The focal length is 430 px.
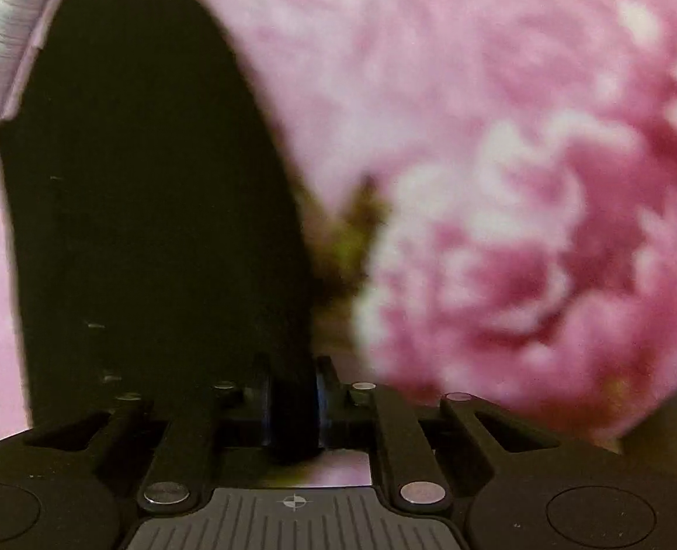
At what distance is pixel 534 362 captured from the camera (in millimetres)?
125

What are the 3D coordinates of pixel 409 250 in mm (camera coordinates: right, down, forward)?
(24, -8, 147)

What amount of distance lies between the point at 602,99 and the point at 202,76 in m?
0.18

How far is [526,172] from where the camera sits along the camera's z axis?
0.12 m

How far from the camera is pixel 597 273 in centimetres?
11.3

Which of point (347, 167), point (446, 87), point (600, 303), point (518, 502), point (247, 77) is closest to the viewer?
point (518, 502)

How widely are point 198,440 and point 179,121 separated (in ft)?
0.56

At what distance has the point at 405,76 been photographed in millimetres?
147

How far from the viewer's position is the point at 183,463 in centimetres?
6.2

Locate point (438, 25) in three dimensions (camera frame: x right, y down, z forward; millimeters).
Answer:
(39, -90, 138)

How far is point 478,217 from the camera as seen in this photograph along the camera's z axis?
0.436ft

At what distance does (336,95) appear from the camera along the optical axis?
0.17m

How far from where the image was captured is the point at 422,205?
14.4cm

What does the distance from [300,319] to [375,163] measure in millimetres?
62

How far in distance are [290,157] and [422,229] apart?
66 mm

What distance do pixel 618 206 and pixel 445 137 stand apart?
62 mm

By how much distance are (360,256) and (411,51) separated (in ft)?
0.26

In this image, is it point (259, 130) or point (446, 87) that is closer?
point (446, 87)

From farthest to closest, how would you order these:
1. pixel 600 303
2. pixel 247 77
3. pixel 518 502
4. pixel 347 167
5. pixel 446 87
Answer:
1. pixel 247 77
2. pixel 347 167
3. pixel 446 87
4. pixel 600 303
5. pixel 518 502

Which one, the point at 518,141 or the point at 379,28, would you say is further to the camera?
the point at 379,28

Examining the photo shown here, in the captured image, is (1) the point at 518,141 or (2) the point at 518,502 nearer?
(2) the point at 518,502

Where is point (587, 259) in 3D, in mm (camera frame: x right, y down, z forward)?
(74, -4, 114)

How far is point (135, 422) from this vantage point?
7.5cm
